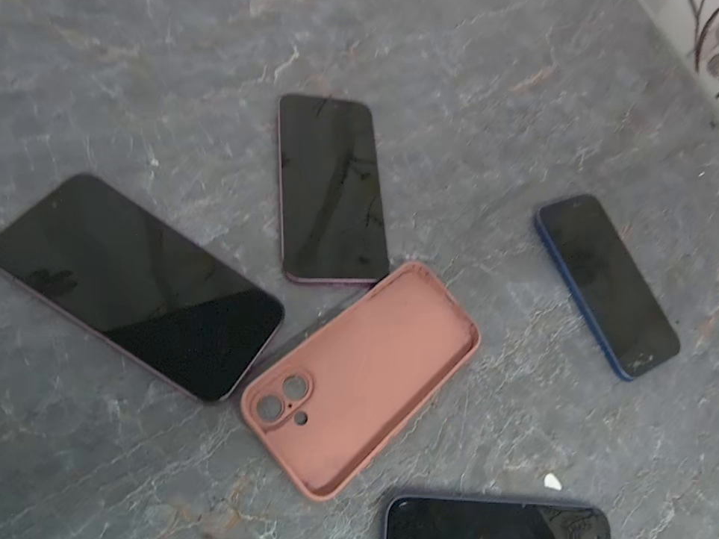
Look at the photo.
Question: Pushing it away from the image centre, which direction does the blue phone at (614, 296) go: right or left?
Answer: right

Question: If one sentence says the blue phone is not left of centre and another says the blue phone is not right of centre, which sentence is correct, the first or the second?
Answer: the first

